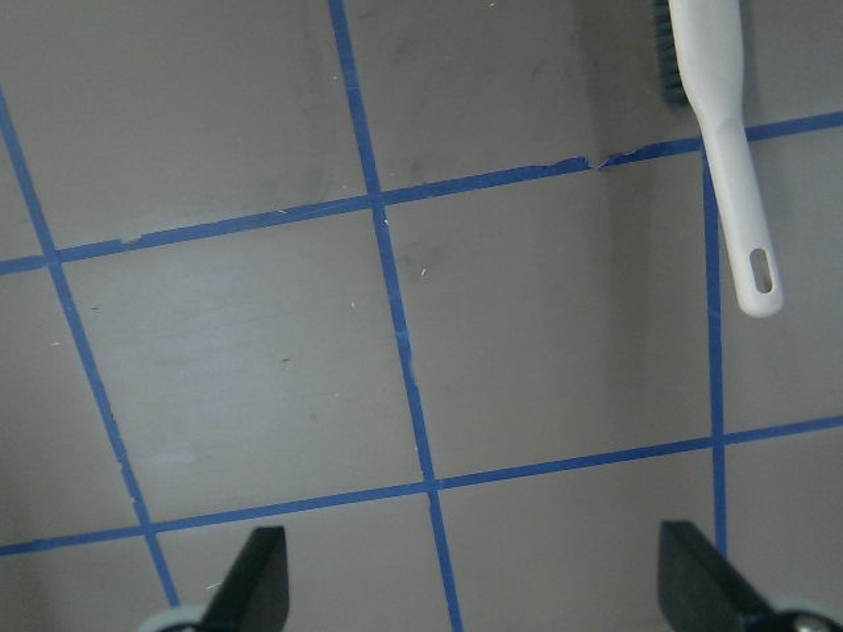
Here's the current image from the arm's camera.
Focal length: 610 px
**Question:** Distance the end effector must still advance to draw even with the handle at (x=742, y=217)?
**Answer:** 8.6 in

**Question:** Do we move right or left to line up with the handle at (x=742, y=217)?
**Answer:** right

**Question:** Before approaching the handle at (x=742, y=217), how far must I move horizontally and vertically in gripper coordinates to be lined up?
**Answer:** right 7.0 in, up 3.8 in

